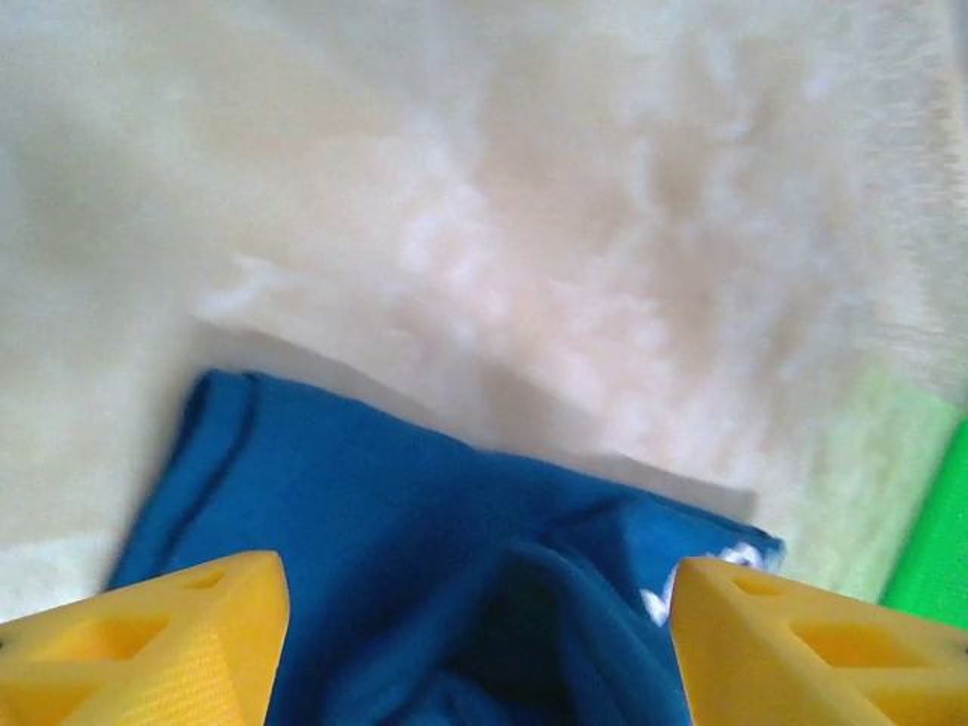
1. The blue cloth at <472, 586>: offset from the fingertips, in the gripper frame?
Left: 0.1 in / down: 2.4 in / forward: 2.3 in.
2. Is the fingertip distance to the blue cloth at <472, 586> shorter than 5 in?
Yes.
